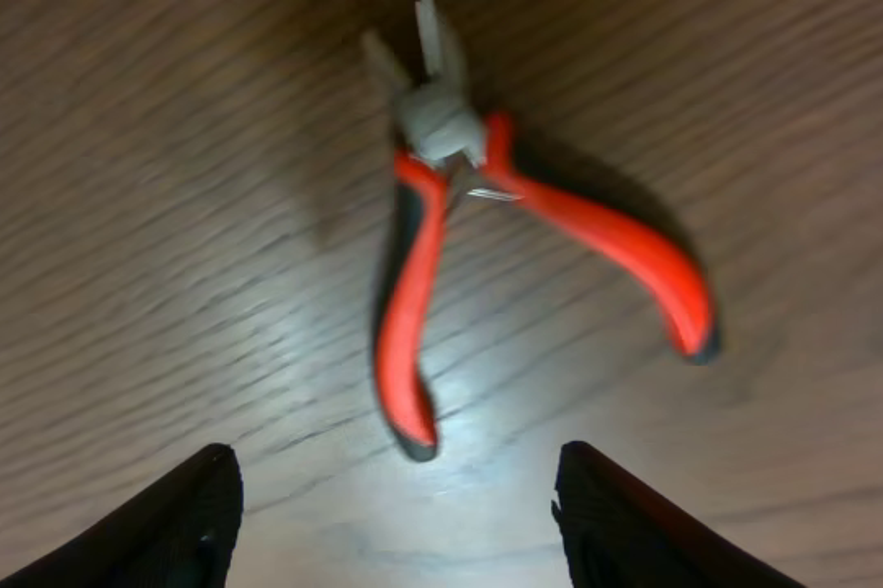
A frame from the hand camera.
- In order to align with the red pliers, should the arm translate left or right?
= right
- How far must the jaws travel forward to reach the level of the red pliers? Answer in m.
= 0.038
